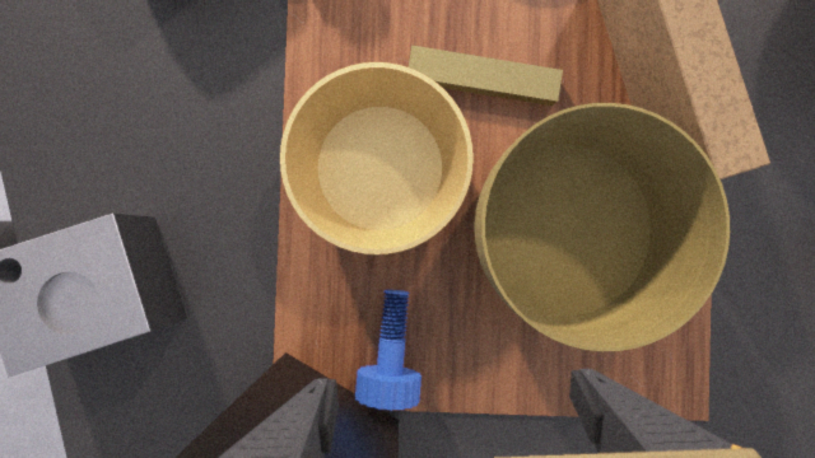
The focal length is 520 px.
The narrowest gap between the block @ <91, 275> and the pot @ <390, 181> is 9.3 centimeters.
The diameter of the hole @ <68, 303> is 3.4 centimeters.
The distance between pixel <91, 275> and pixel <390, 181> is 17.7 centimeters.
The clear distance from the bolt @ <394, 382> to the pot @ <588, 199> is 4.6 centimeters.
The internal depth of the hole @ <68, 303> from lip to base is 0.4 centimeters.
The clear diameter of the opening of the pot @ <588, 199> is 12.3 centimeters.
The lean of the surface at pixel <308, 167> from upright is 18°.
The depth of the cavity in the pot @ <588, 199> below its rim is 6.7 centimeters.
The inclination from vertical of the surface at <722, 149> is 90°.
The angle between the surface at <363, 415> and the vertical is 0°.
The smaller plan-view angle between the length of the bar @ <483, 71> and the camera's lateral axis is 9°.
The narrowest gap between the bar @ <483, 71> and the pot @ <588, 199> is 2.1 centimeters.
